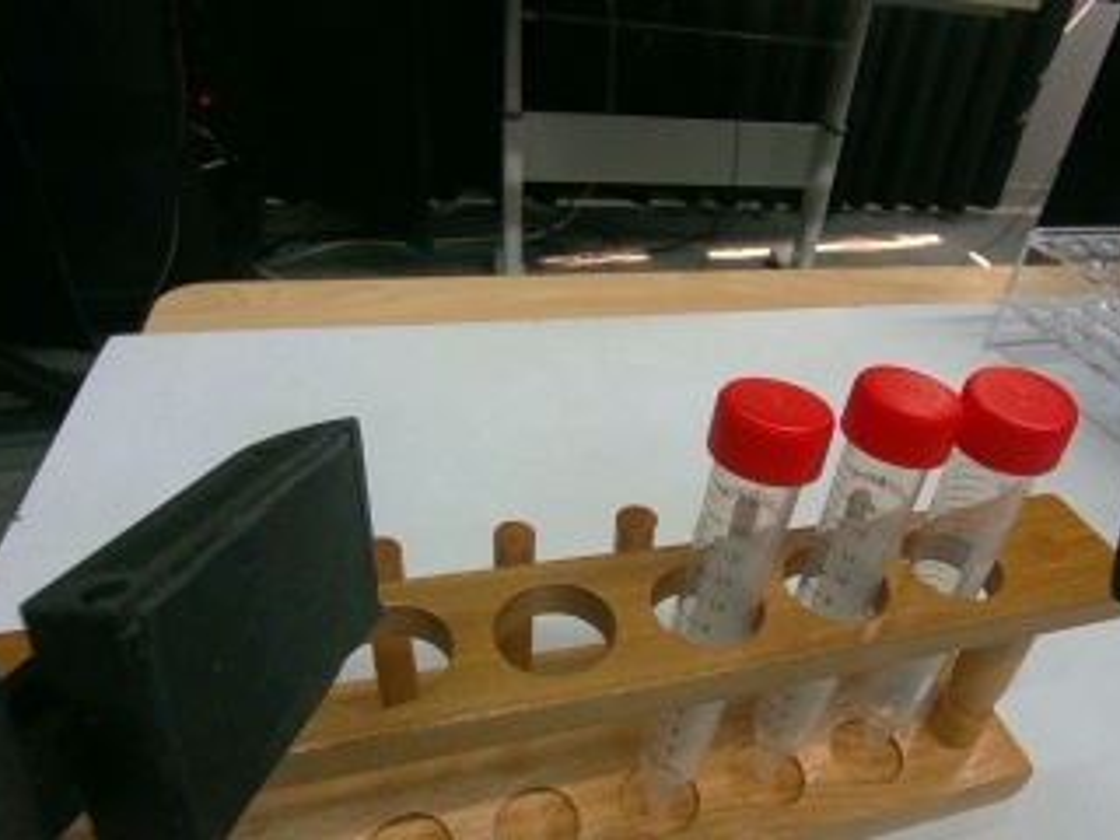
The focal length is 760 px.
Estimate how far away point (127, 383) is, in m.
0.323
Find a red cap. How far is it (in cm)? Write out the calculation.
Location: (771, 418)
Endpoints: (715, 418), (827, 446)
Size in the image = √((827 − 715)² + (446 − 418)²) = 115 px
Actual size ≈ 1.9 cm
Depth = focal length × actual size ÷ size in the image = 760 × 1.9 ÷ 115 = 12.6 cm
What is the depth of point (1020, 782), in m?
0.212
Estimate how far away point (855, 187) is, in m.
2.407
